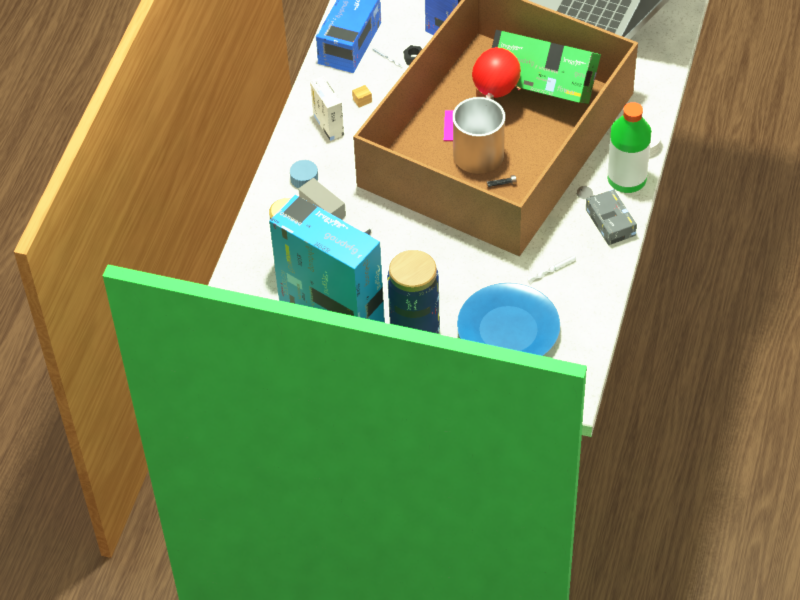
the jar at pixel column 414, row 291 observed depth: 296 centimetres
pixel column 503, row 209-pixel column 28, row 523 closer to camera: pixel column 503, row 209
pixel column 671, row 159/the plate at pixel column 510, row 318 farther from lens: pixel column 671, row 159
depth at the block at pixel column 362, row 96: 336 centimetres
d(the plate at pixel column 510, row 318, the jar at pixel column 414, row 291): 20 centimetres
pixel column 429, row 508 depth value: 293 centimetres
